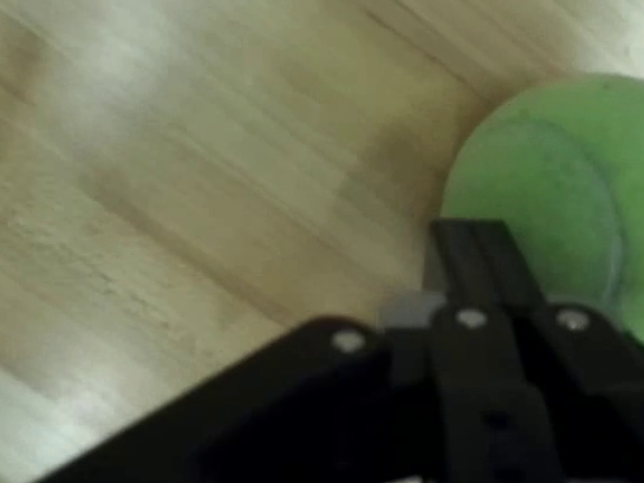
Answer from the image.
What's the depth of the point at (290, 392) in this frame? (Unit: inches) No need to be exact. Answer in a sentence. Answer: Relative to the camera, the point at (290, 392) sits at a depth of 4 in.
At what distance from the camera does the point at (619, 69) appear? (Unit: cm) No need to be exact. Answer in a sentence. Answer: Relative to the camera, the point at (619, 69) sits at a depth of 21 cm.
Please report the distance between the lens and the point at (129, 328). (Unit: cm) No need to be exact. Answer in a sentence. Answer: The camera sees the point at (129, 328) at a depth of 22 cm.
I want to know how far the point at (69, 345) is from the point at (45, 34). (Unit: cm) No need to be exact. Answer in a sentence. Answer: In the real scene, the point at (69, 345) and the point at (45, 34) are separated by 8 cm, point to point.
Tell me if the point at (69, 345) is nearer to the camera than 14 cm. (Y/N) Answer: N
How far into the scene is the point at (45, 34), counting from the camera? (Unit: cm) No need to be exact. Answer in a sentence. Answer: From the lens, the point at (45, 34) is about 20 cm away.
